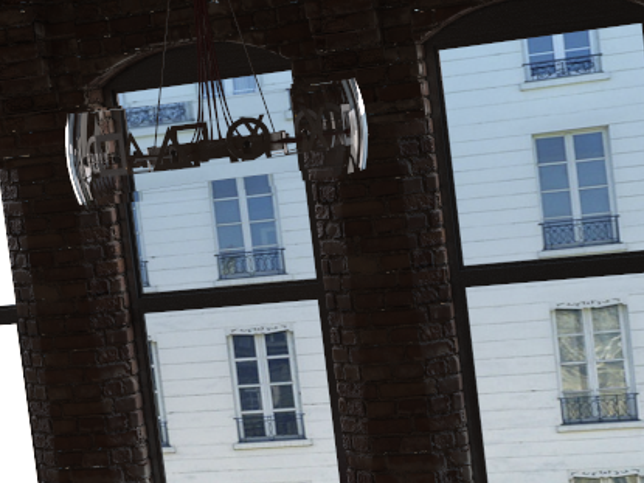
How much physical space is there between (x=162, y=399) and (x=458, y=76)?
198 cm

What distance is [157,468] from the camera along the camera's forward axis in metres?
6.31

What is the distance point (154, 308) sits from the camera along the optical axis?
20.4ft

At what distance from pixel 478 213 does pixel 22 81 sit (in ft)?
6.73

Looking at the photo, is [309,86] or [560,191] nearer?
[309,86]

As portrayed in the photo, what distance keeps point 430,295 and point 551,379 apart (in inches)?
24.4

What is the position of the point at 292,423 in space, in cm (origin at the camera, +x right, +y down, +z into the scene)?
(-13, 81, 615)

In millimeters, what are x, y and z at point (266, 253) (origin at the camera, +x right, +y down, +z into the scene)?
(-250, 55, 6104)

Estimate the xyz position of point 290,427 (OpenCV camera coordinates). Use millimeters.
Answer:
(-141, 829, 6154)

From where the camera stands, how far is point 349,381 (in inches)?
233

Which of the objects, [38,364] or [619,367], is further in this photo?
[38,364]

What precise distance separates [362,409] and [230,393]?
66cm

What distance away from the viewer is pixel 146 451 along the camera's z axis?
20.6 feet

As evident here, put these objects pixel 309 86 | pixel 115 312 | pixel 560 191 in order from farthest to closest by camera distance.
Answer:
pixel 115 312 > pixel 560 191 > pixel 309 86

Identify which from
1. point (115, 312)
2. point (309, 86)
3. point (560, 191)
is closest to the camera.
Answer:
point (309, 86)

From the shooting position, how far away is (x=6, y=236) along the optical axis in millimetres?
6373

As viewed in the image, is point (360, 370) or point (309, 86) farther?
point (360, 370)

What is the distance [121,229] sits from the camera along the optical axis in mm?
6206

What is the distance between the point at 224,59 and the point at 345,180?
0.79 metres

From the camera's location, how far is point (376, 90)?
5669 mm

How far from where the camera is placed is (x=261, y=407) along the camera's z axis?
6.17 m

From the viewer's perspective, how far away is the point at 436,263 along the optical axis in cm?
580

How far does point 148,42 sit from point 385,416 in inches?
74.4
